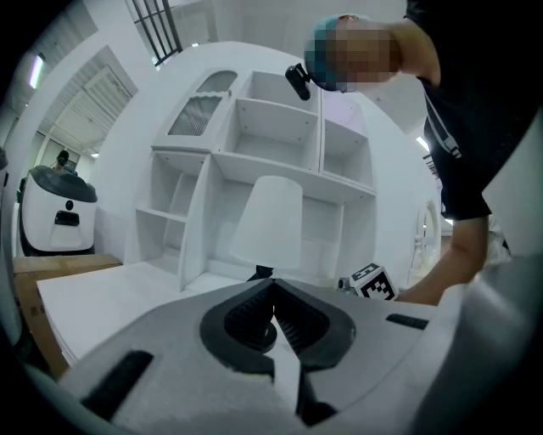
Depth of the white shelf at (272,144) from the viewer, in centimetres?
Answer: approximately 69.3 centimetres
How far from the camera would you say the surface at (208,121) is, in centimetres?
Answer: approximately 40.7 centimetres
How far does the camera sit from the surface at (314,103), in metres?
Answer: approximately 0.560 metres
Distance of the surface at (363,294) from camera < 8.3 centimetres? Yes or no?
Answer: no
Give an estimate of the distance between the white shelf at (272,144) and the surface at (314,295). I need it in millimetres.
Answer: approximately 778 millimetres
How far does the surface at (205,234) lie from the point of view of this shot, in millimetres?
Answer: approximately 502 millimetres
